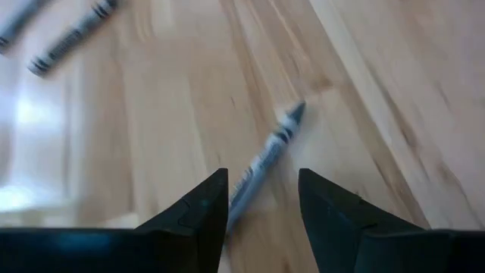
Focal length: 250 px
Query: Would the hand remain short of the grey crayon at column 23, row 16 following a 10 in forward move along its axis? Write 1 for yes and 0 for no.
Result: 0
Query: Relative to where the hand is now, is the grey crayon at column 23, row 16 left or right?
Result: left
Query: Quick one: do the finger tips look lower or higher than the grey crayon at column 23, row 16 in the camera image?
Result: lower
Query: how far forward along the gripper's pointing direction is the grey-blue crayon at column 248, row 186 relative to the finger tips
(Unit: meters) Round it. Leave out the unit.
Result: 0.01
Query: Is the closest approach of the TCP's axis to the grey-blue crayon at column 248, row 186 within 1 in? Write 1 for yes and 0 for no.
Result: 1
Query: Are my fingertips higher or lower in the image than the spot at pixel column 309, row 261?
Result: higher
